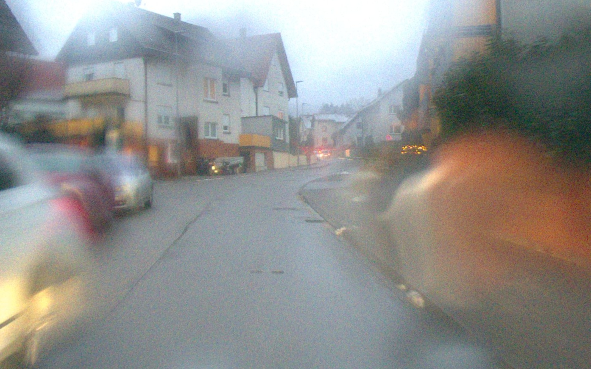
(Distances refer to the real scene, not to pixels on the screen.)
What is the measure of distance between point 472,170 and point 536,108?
3.89 meters

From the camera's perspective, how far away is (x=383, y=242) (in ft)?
37.2

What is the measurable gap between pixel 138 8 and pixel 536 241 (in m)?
45.2

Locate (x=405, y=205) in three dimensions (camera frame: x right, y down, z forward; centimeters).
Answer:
(296, 54, 1833)

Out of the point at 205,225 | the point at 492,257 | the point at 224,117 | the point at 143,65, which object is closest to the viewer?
the point at 492,257

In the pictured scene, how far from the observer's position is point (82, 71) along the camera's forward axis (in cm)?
4923

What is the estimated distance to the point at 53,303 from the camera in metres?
4.80

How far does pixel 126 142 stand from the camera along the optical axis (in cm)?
4085

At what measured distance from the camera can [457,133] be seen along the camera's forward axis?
42.6ft

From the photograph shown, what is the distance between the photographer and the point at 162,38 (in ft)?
161

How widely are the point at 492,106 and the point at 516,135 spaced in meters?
1.00

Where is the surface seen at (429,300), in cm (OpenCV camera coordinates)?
(139, 115, 712)

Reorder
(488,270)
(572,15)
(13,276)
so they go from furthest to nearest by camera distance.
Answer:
1. (572,15)
2. (488,270)
3. (13,276)

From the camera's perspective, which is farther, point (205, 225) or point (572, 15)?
point (572, 15)

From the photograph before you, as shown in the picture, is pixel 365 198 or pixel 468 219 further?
pixel 365 198

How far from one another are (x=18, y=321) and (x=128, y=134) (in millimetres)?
41837

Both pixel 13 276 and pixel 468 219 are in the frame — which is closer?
pixel 13 276

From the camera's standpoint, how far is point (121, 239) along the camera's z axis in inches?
495

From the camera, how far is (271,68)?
70.3 meters

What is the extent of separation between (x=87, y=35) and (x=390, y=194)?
34235mm

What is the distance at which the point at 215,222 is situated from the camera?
50.8 ft

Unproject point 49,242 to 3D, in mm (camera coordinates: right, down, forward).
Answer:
(-1690, 378, 4764)

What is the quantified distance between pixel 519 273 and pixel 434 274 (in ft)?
3.27
